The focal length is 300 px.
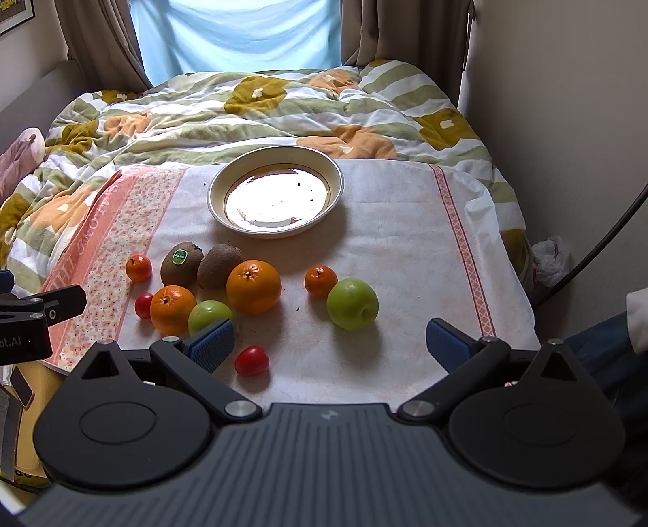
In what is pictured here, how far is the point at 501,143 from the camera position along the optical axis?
39.63 inches

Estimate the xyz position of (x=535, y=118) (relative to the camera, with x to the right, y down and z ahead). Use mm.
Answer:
(699, -444, 767)

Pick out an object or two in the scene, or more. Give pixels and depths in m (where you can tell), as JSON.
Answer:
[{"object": "empty cream plate", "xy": [335, 178], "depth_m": 0.445}, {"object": "pink-edged cloth", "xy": [405, 243], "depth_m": 0.401}, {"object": "dark cable", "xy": [603, 246]}, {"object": "rumpled flowered duvet", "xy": [259, 113], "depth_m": 0.955}]

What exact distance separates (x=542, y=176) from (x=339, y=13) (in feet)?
4.064

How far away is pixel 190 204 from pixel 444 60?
1400mm

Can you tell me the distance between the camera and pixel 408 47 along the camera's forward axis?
3.655 ft

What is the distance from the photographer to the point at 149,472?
0.109 ft

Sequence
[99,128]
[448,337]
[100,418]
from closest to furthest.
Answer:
1. [100,418]
2. [448,337]
3. [99,128]

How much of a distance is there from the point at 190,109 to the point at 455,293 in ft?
3.785

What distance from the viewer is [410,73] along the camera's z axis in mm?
1033

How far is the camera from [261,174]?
1.587ft

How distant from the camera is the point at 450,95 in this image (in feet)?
4.351

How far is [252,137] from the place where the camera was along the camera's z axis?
2.967 feet

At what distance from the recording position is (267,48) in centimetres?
134.0

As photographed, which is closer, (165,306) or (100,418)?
(100,418)

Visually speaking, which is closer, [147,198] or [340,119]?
[147,198]

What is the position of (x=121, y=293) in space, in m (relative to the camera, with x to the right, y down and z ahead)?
(-0.290, 0.061, 0.351)

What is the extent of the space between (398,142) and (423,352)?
69.2cm
